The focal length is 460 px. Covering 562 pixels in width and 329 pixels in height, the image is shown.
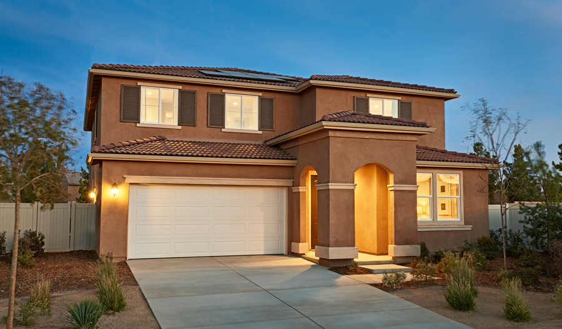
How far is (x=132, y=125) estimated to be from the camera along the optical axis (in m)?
15.9

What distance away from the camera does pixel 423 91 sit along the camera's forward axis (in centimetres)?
1831

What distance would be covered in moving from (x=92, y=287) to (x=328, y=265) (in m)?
5.99

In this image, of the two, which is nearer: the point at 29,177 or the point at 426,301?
the point at 29,177

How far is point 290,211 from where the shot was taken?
15.4 m

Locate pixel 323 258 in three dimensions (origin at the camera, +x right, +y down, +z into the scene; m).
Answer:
(1.17, 2.59, 12.77)

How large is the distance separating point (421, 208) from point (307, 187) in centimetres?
396

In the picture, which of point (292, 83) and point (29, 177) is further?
point (292, 83)

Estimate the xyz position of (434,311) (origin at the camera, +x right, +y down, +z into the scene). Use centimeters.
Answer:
(274, 264, 825)

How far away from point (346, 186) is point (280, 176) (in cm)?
330

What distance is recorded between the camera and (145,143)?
15164 millimetres

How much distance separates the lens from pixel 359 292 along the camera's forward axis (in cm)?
963

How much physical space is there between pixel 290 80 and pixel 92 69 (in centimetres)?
753

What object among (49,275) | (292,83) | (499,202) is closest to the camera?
(49,275)

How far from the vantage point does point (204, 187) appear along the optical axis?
1491 cm

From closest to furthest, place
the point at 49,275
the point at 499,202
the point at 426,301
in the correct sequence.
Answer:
the point at 426,301 < the point at 49,275 < the point at 499,202

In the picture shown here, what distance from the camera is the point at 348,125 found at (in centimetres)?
1272

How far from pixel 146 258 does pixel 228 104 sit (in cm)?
627

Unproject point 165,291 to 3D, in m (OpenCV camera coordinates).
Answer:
(-2.35, 2.60, 9.41)

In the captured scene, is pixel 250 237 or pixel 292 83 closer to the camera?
pixel 250 237

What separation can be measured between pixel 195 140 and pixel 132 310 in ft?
30.1

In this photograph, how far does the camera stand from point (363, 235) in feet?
48.9

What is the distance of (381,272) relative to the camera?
12.0 metres
